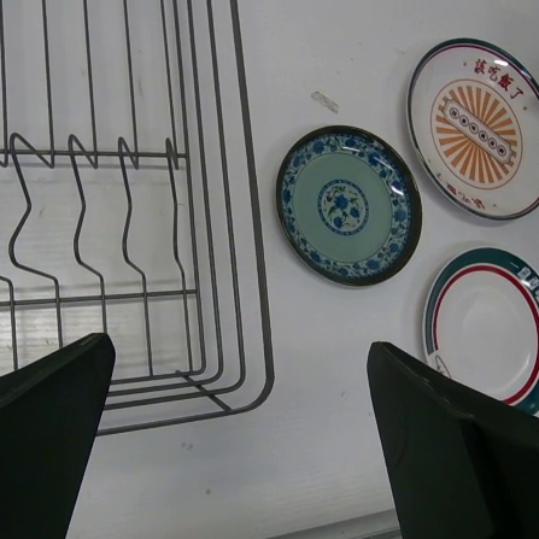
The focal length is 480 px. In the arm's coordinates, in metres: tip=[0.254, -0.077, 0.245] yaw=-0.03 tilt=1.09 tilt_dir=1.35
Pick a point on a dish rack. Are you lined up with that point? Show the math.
Dish rack: pixel (65, 177)
Where the gripper would land if lowered straight down: (146, 364)
Offset right in the picture ≈ -0.070 m
Offset up in the picture ≈ 0.142 m
Picture right, in the arm's axes = (cos(yaw), sin(yaw)) = (cos(-0.03), sin(-0.03)) = (1.000, -0.030)
Picture up, in the arm's axes = (-sin(yaw), cos(yaw)) = (0.030, 1.000)
Move = offset right × picture right + offset up × picture up = -0.070 × (1.000, -0.030) + 0.142 × (0.030, 1.000) = (-0.066, 0.144) m
New position = tip + move = (0.254, -0.077) + (-0.066, 0.144) = (0.188, 0.067) m
Length of the move = √((-0.066)² + 0.144²) = 0.158 m
Lined up (within 0.02 m)? 0.158 ≥ 0.02, so no
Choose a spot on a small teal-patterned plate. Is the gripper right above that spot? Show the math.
Small teal-patterned plate: pixel (346, 192)
Where the gripper would land if lowered straight down: (146, 364)
Offset right in the picture ≈ 0.175 m
Offset up in the picture ≈ 0.163 m
Picture right, in the arm's axes = (cos(yaw), sin(yaw)) = (cos(-0.03), sin(-0.03)) = (1.000, -0.030)
Picture up, in the arm's axes = (-sin(yaw), cos(yaw)) = (0.030, 1.000)
Move = offset right × picture right + offset up × picture up = 0.175 × (1.000, -0.030) + 0.163 × (0.030, 1.000) = (0.180, 0.158) m
New position = tip + move = (0.254, -0.077) + (0.180, 0.158) = (0.434, 0.081) m
Length of the move = √(0.180² + 0.158²) = 0.240 m
Lined up (within 0.02 m)? 0.240 ≥ 0.02, so no
